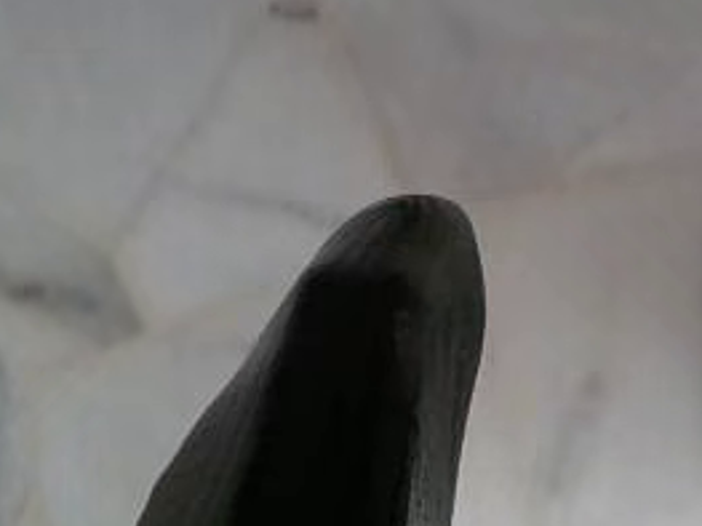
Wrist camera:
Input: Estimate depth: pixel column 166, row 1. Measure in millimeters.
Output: 754 millimeters.
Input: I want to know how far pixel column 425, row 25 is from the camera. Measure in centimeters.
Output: 69.6 centimeters.
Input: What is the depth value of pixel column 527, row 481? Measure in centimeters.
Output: 68.9 centimeters.
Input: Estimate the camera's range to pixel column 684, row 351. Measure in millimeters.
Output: 654 millimeters.
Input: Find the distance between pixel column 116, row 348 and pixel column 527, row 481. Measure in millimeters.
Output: 290 millimeters.
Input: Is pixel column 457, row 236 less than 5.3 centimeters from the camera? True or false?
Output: False.
